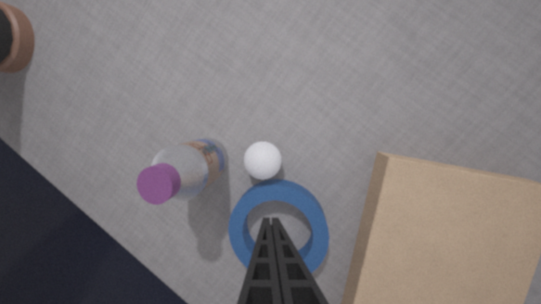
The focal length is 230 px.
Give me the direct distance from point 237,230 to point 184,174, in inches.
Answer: 4 in.
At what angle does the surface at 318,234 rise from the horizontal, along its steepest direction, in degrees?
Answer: 0 deg.
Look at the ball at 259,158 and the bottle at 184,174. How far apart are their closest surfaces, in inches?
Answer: 1 in.
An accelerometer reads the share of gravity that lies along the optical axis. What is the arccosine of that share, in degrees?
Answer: 12 deg.
